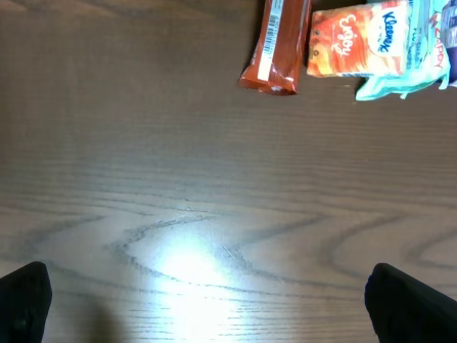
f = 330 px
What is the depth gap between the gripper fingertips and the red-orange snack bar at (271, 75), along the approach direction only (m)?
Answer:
0.218 metres along the approach axis.
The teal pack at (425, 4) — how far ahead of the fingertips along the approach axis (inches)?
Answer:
Something like 8.5 inches.
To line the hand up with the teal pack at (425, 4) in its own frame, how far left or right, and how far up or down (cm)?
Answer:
Go 17.2 centimetres to the right and 7.1 centimetres up.
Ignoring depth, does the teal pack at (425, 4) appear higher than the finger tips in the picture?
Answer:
Yes.
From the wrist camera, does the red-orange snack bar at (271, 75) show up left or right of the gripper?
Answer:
Right, I think.
